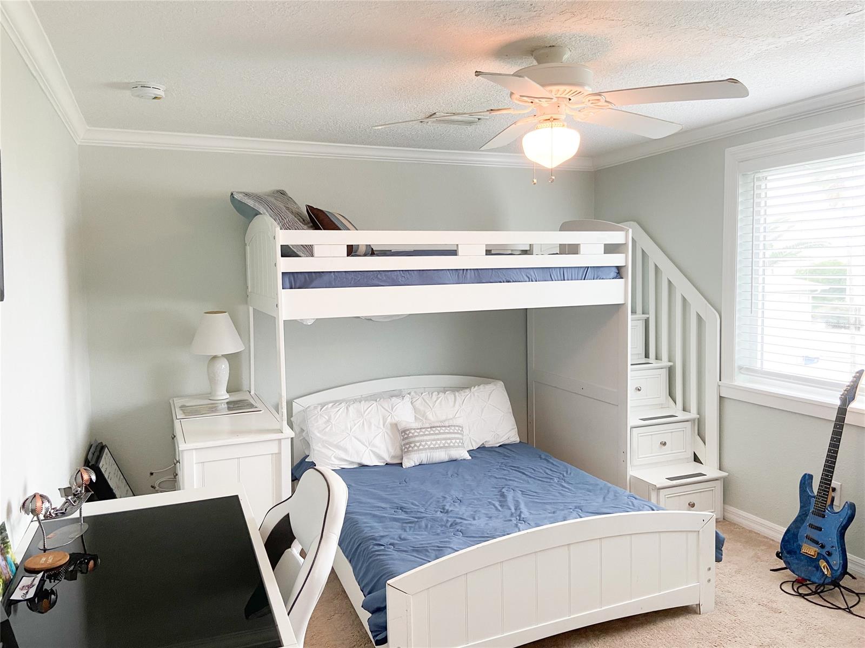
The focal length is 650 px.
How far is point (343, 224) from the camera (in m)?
3.566
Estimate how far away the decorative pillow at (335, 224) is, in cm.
363.6
